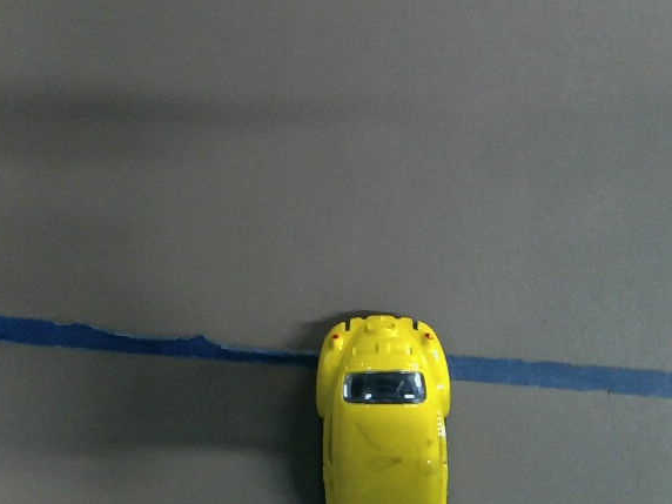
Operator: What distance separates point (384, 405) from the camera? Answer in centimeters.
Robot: 16.8 centimeters
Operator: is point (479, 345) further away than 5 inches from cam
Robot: yes
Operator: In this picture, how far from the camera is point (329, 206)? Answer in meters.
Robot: 0.209 meters
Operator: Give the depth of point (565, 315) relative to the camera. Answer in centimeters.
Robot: 20.3 centimeters
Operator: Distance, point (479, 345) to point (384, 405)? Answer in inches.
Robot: 2.2 inches
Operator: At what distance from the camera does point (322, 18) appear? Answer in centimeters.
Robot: 21.1 centimeters
